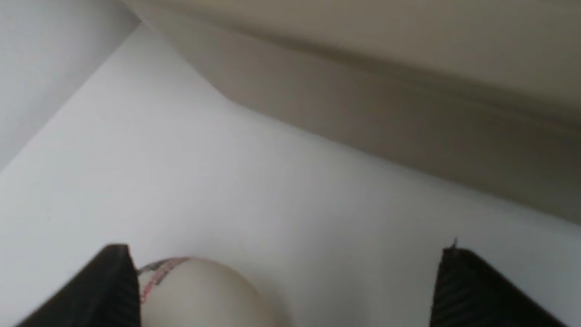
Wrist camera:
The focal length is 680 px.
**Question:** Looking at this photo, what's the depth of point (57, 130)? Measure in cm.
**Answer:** About 20.5 cm.

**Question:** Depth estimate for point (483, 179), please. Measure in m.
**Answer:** About 0.152 m.

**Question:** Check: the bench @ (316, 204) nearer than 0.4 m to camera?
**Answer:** Yes.

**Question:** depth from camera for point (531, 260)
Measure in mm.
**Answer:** About 151 mm.

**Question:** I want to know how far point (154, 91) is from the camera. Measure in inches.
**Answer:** About 8.1 in.

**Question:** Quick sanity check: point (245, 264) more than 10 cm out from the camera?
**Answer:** Yes.

